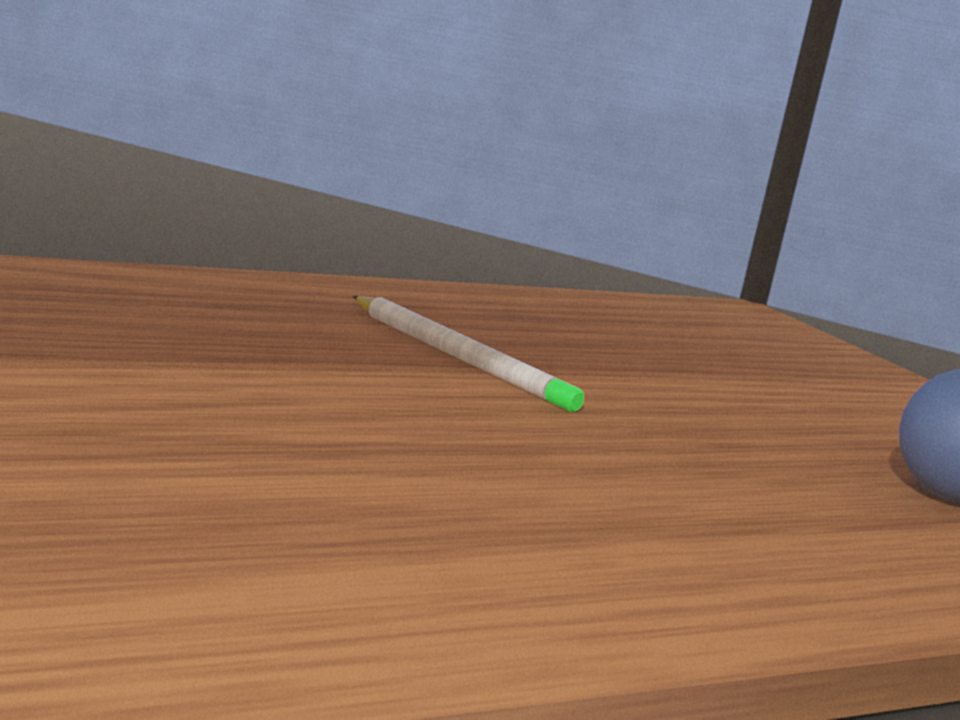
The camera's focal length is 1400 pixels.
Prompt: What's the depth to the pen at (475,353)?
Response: The camera is 0.452 m from the pen at (475,353).

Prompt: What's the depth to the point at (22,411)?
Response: The camera is 0.344 m from the point at (22,411).

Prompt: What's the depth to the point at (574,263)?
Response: The camera is 0.733 m from the point at (574,263).

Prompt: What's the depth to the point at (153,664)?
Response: The camera is 0.241 m from the point at (153,664).

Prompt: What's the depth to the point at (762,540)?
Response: The camera is 0.353 m from the point at (762,540).

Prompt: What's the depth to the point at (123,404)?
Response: The camera is 0.362 m from the point at (123,404).

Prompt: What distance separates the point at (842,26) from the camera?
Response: Depth: 2.601 m.

